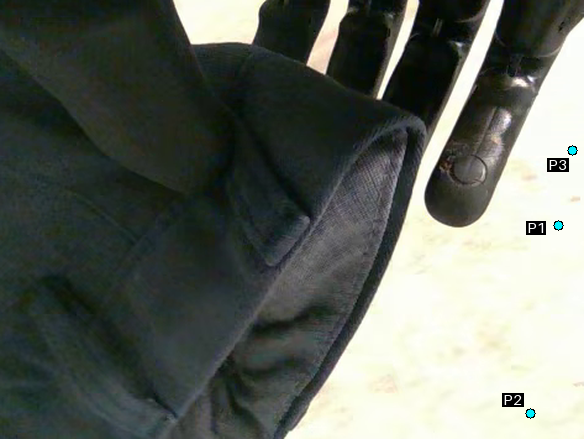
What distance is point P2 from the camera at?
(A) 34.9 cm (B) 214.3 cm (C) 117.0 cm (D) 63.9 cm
D
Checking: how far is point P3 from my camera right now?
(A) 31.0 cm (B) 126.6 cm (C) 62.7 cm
C
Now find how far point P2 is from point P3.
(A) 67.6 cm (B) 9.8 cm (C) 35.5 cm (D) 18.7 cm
C
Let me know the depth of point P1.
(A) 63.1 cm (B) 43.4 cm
A
